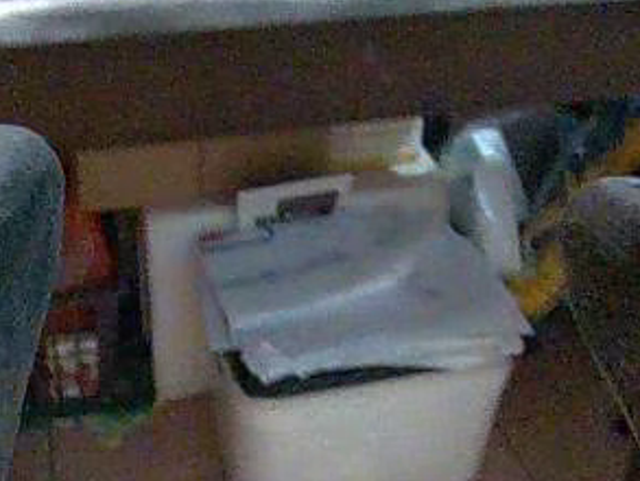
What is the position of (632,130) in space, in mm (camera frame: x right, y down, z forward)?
(341, -122, 987)

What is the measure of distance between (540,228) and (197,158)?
433 millimetres

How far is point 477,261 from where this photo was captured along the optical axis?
102.6cm

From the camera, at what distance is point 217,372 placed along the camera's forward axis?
955 millimetres

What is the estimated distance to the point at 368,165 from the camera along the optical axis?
1114 millimetres

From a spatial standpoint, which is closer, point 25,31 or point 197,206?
point 25,31

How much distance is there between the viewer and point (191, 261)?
1039 millimetres

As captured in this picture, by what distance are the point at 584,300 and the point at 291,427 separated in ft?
2.828

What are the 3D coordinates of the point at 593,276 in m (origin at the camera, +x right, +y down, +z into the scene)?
(0.031, 0.004, 0.104)

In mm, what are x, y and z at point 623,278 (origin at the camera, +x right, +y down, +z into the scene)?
(32, 4, 97)

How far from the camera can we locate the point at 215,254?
3.262 feet

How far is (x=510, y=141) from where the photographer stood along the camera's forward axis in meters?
1.203

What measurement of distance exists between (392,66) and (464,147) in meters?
0.697

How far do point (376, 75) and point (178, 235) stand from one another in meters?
0.569

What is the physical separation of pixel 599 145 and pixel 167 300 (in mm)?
538

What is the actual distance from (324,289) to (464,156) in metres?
0.309

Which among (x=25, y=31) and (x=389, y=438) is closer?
(x=25, y=31)

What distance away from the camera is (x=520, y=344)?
95.0 centimetres

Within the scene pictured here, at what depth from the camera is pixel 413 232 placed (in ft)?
3.419

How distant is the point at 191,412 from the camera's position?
46.07 inches

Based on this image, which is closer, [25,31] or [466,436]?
[25,31]
